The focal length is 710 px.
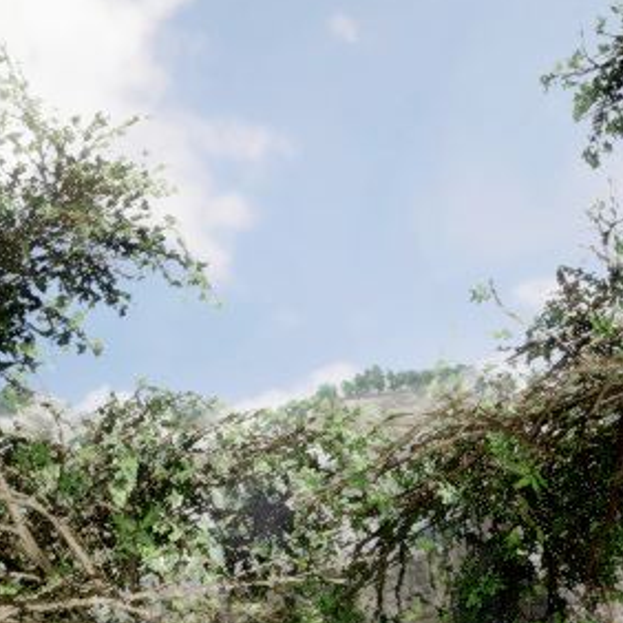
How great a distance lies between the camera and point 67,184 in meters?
5.64

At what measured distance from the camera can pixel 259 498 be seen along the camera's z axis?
230 inches

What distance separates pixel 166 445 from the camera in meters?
5.19

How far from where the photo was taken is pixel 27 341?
5829mm

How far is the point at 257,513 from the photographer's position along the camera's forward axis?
17.0 ft

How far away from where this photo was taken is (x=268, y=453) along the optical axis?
17.7ft
